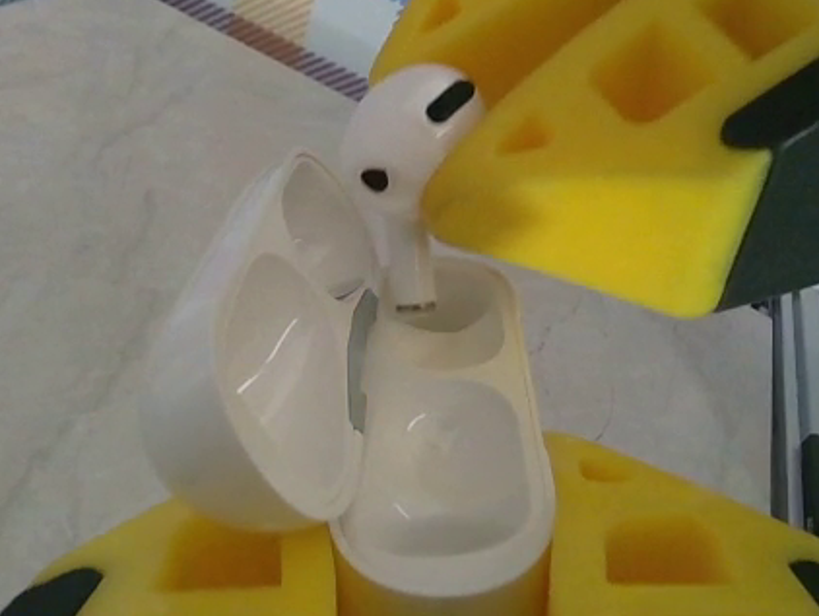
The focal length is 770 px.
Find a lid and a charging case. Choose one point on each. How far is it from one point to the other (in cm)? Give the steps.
Lid: pixel (245, 407), depth ≈ 6.0 cm
Charging case: pixel (301, 405), depth ≈ 7.1 cm
Difference in the image plane ≈ 0.4 cm
Depth difference = 7.1 - 6.0 = 1.1 cm
Straight-line distance = sqrt(difference in the image plane^2 + depth difference^2) = sqrt(0.4^2 + 1.1^2) = 1.2 cm
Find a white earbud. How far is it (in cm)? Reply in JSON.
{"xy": [418, 113], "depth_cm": 8.7}
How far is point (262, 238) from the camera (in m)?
0.079
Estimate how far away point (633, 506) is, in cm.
6.9
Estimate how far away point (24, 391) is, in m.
0.379
